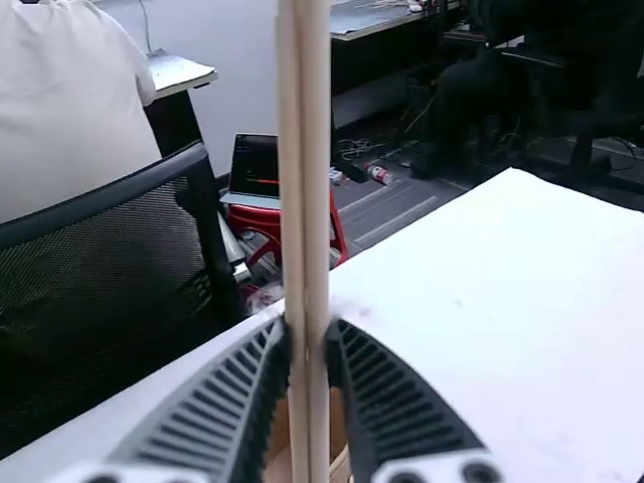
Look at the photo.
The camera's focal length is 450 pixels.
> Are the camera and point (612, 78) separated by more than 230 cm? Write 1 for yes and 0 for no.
0
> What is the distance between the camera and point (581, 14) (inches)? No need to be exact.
55 in.
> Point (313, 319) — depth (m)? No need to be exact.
0.12 m.
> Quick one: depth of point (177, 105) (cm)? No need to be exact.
173 cm.
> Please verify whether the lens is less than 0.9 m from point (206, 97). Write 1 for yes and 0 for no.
0
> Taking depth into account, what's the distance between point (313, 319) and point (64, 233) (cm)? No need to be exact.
49 cm.
